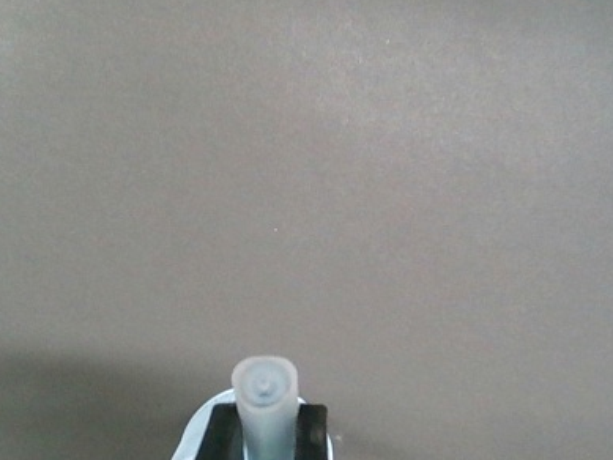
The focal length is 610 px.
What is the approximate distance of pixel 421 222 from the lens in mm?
330

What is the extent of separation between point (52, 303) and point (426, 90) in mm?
227

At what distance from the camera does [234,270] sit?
0.32m

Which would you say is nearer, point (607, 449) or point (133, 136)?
point (133, 136)

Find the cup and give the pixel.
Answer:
(191, 430)

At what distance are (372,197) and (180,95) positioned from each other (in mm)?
115

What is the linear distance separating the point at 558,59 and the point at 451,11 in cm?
6.5

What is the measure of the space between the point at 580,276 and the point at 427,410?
0.368 ft

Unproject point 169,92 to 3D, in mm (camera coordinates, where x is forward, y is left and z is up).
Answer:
(317, 72, 72)

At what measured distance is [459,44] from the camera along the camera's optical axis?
0.33 meters

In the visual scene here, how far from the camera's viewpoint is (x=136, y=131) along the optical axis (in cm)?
31.6

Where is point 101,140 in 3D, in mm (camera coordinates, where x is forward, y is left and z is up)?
(315, 106, 46)

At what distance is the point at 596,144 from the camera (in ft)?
1.11

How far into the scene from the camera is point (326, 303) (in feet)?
1.07

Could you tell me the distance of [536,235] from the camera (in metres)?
0.34

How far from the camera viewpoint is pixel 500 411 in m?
0.34
